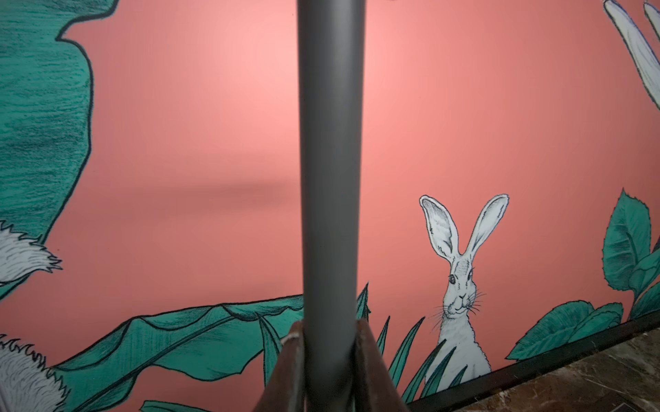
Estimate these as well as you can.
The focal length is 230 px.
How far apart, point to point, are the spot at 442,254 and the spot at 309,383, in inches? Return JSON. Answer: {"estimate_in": 12.7}
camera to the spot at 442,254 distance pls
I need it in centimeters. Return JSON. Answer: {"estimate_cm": 33.3}
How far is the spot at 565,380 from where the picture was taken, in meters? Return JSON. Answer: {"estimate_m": 0.367}
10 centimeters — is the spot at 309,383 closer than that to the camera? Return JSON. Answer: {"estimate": true}
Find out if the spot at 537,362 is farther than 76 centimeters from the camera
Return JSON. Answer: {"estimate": false}
